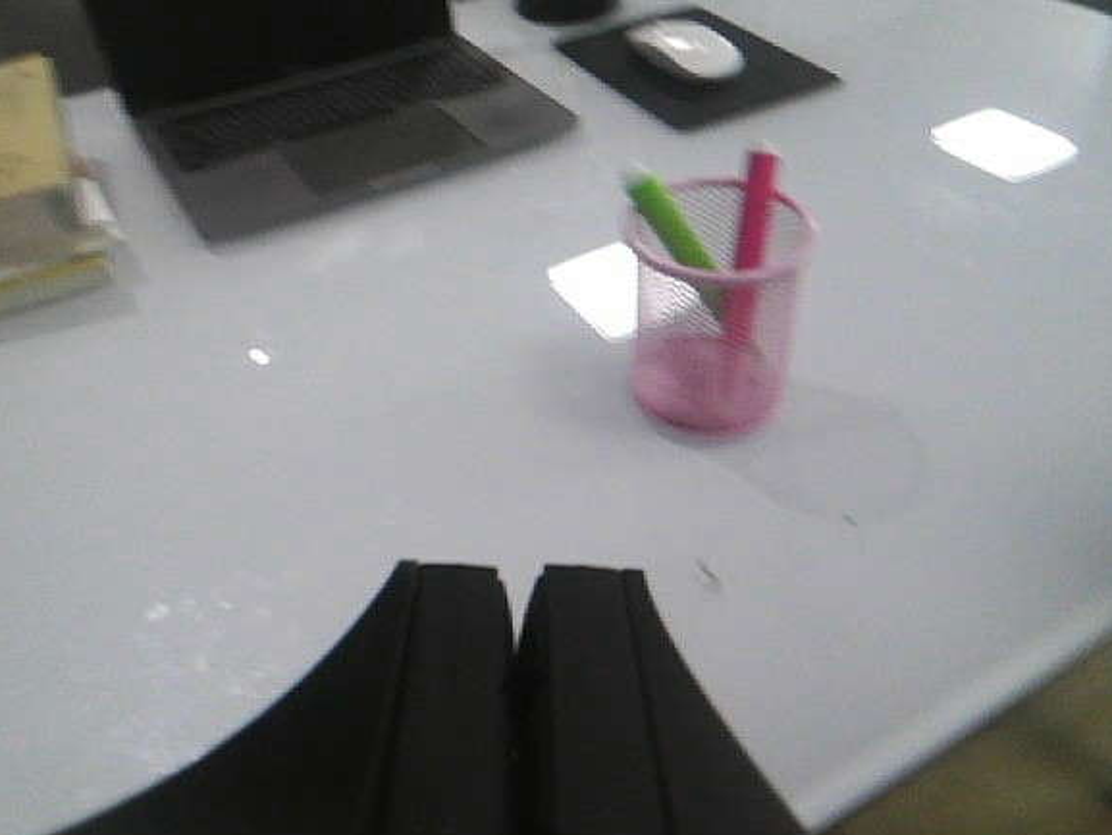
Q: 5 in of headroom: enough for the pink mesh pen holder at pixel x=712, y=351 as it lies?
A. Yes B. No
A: A.
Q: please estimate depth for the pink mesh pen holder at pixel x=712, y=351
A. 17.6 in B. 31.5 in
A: A.
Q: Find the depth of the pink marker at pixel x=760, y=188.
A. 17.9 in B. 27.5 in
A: A.
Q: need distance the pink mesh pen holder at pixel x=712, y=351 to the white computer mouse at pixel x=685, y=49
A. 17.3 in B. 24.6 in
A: A.
